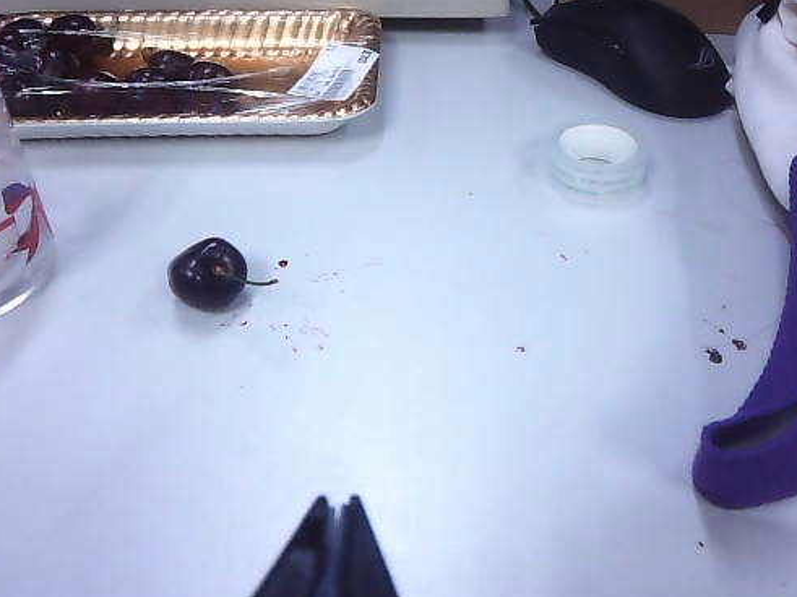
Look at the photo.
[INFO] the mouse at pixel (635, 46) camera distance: 16 in
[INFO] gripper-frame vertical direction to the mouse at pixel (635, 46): down
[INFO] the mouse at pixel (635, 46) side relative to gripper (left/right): right
